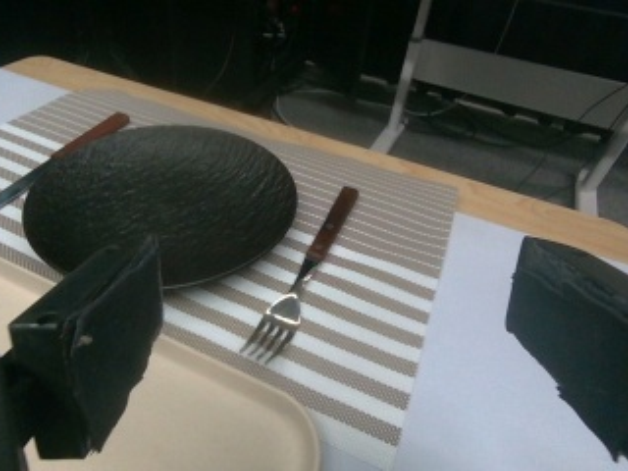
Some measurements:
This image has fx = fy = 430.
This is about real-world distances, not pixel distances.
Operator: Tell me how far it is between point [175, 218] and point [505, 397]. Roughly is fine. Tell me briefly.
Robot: roughly 26 cm
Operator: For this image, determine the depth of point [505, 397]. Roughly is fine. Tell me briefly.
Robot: Roughly 26 cm.
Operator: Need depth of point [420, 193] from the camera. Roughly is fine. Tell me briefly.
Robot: About 42 cm from the camera.
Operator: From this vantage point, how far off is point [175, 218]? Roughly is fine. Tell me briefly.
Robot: Point [175, 218] sits about 33 cm away.
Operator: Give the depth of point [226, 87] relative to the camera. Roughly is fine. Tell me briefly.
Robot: About 160 cm.
